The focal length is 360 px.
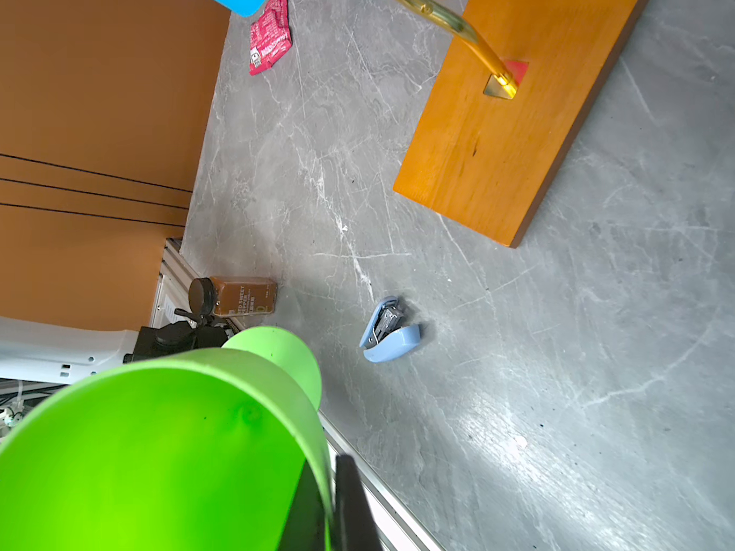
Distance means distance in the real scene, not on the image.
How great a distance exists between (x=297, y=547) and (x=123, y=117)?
2.379ft

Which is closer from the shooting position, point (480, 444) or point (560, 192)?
point (560, 192)

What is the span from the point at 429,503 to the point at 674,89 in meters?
0.34

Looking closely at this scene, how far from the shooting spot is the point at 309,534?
68 millimetres

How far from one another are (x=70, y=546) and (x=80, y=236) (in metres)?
0.70

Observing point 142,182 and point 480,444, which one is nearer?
point 480,444

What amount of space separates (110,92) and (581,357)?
2.372 feet

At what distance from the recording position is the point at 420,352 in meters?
0.35

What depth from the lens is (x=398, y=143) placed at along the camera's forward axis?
0.37 meters

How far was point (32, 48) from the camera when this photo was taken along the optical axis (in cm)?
46.6

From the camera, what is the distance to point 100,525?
0.10 m

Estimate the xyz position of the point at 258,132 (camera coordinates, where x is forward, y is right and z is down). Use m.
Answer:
(0.523, -0.165, -0.201)

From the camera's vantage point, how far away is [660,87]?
9.76 inches

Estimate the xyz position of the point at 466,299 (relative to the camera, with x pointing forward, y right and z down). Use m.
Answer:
(0.323, 0.083, 0.019)

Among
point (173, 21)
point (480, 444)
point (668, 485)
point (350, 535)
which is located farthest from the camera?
point (173, 21)

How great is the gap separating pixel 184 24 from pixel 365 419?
665 mm

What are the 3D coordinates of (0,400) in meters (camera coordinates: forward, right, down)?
(0.581, -0.654, 0.210)

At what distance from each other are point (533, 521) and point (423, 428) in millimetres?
100

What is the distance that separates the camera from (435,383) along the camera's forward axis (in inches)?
13.35

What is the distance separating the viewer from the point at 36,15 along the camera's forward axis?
0.46m

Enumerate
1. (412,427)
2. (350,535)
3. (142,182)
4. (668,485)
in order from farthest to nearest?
(142,182)
(412,427)
(668,485)
(350,535)

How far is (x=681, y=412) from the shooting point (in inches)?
9.48

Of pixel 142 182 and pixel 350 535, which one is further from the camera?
pixel 142 182
